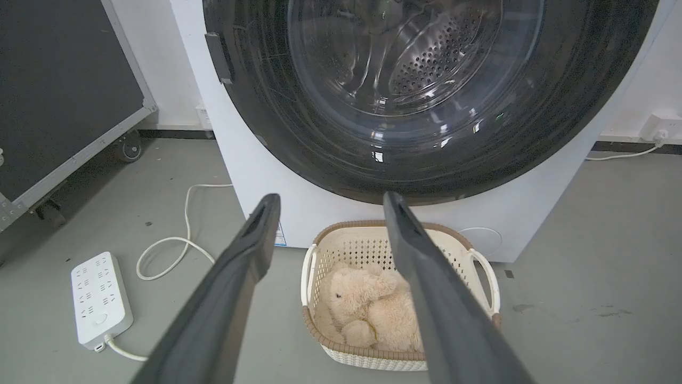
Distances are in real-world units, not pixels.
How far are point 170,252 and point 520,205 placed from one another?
810 mm

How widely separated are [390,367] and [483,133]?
386mm

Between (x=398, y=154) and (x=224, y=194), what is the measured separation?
0.642 m

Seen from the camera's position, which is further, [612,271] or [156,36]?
[156,36]

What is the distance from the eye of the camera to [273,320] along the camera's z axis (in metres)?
0.530

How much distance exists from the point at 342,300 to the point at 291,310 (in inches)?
6.22

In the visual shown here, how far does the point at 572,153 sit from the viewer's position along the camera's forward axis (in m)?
0.386

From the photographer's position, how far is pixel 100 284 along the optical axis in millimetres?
582

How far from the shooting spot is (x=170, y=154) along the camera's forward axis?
3.474 ft

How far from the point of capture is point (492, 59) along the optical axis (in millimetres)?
352

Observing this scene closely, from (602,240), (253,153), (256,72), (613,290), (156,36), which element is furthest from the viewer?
(156,36)

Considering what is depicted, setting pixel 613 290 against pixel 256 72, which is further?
pixel 613 290

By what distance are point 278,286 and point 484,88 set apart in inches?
21.59

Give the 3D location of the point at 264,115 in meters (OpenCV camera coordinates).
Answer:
(-0.108, -0.101, 0.375)

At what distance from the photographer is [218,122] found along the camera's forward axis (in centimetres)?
42.7

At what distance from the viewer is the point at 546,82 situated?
0.299 meters

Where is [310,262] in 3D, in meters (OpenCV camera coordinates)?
(-0.052, 0.143, 0.483)

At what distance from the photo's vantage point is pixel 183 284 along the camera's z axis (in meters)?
0.603

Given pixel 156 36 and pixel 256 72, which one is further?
pixel 156 36

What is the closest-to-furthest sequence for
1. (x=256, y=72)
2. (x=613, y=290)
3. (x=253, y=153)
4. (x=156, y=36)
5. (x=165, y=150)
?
(x=256, y=72)
(x=253, y=153)
(x=613, y=290)
(x=156, y=36)
(x=165, y=150)

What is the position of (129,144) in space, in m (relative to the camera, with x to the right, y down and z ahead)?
(-0.821, -0.160, 1.001)

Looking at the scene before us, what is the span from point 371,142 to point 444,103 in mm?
125

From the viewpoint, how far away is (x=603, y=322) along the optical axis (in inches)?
19.40
